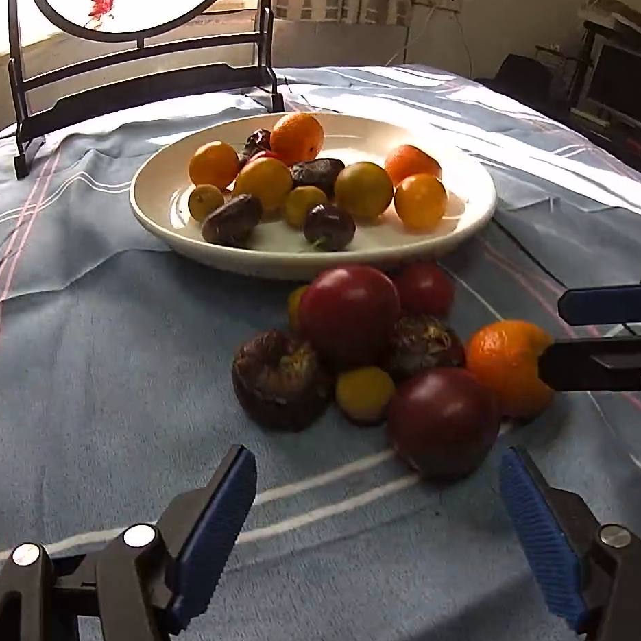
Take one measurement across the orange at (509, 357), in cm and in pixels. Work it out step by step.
Physical size: about 4.0 cm
Opposite edges: (509, 320), (509, 416)
Apparent size = 416 - 320 = 96 px
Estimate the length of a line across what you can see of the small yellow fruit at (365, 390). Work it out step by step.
Physical size: about 2.2 cm
Opposite edges: (365, 367), (365, 424)
Apparent size = 424 - 367 = 57 px
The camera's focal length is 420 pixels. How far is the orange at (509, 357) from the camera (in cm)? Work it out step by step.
Depth = focal length * physical size / apparent size = 420 * 4.0 / 96 = 17.5 cm
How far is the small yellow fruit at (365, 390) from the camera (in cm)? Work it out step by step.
Depth = focal length * physical size / apparent size = 420 * 2.2 / 57 = 16.2 cm
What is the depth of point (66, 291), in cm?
20.4
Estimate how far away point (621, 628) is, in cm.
4.6
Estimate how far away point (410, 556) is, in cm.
13.0
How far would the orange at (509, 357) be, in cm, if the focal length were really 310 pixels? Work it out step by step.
Depth = focal length * physical size / apparent size = 310 * 4.0 / 96 = 12.9 cm
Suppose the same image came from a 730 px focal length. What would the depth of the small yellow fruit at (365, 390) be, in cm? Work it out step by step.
Depth = focal length * physical size / apparent size = 730 * 2.2 / 57 = 28.2 cm
